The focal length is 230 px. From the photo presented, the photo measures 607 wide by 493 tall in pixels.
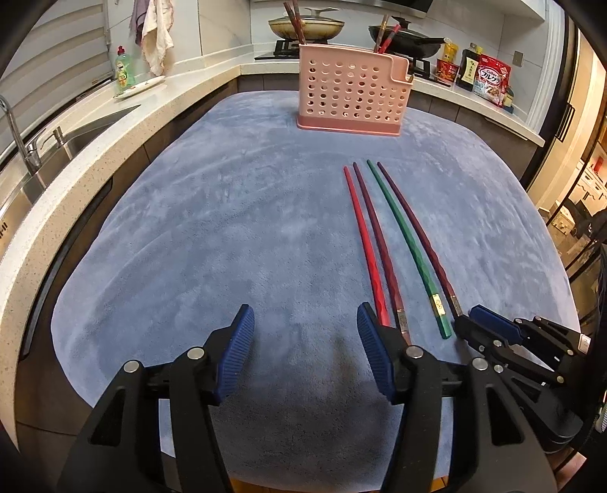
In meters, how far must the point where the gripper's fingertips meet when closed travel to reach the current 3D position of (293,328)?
0.041

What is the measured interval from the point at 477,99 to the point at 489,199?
0.755 meters

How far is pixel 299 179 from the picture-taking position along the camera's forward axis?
0.263 metres

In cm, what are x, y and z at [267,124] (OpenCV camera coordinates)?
(-6.3, -20.9, 36.0)

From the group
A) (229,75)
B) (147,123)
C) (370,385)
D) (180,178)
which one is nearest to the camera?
(370,385)

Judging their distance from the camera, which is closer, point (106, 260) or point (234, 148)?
point (106, 260)

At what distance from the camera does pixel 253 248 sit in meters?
0.202

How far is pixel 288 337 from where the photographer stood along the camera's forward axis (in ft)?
0.519

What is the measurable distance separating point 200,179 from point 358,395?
27.8 cm

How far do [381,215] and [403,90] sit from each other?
24.7 centimetres

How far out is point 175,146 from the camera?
0.319m

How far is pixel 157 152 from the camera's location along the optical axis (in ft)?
1.206

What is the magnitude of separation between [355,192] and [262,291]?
0.150m

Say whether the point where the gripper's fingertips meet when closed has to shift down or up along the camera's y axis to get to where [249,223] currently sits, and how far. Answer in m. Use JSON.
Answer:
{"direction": "up", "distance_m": 0.056}

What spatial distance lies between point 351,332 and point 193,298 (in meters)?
0.126

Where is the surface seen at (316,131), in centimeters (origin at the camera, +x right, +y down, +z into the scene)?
(2.0, -18.9, 35.0)

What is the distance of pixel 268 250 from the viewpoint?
0.202 meters

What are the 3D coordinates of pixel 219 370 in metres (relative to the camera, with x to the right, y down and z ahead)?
(-0.030, 0.044, 0.070)

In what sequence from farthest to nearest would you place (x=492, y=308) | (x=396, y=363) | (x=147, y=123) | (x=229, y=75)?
1. (x=229, y=75)
2. (x=147, y=123)
3. (x=492, y=308)
4. (x=396, y=363)

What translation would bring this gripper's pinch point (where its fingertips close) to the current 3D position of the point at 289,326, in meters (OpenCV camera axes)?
(-0.011, 0.024, 0.033)

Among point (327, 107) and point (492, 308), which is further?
point (327, 107)

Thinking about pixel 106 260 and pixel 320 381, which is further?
pixel 106 260

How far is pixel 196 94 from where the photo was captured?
0.422 meters

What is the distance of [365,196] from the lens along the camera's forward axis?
0.825ft

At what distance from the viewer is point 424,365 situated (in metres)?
0.066

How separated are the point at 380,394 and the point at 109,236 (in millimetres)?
310

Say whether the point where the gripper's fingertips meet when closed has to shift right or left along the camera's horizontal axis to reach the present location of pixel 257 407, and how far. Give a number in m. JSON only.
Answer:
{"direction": "left", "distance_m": 0.031}
